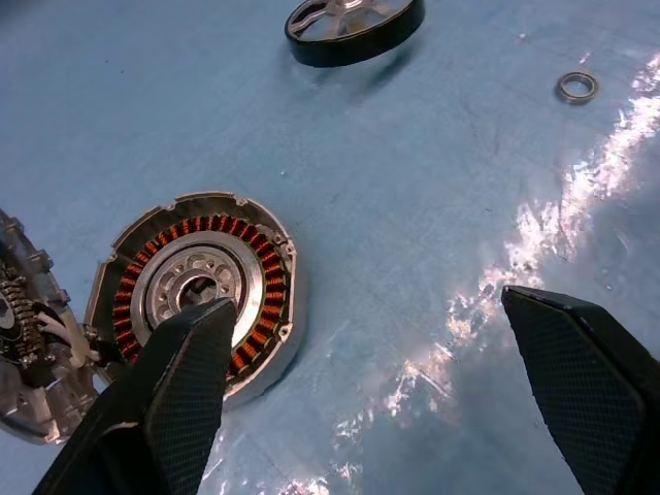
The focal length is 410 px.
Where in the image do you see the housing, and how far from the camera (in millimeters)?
(196,294), 184 millimeters

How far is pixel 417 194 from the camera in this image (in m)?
0.203

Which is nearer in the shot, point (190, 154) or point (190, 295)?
point (190, 295)

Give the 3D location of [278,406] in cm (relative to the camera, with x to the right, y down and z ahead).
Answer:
(-2.2, 6.6, 17.2)

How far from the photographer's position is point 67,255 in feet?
0.752

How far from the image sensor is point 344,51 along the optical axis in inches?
8.88

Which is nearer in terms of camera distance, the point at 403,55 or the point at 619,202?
the point at 619,202

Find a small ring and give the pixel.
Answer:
(575,86)

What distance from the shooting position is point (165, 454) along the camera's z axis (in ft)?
0.212

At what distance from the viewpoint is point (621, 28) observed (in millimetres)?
227

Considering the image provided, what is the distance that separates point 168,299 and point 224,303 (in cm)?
9.3

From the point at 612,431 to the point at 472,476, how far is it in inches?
4.19

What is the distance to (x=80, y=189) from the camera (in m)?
0.248

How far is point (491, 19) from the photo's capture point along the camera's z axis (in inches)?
9.46

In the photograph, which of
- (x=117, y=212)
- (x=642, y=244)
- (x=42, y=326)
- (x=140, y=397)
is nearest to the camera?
(x=140, y=397)

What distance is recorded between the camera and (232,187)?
0.230m

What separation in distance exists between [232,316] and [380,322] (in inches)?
3.49

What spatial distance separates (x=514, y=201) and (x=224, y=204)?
13.8cm

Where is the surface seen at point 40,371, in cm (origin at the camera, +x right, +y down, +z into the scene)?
(-9.6, 4.0, 13.2)
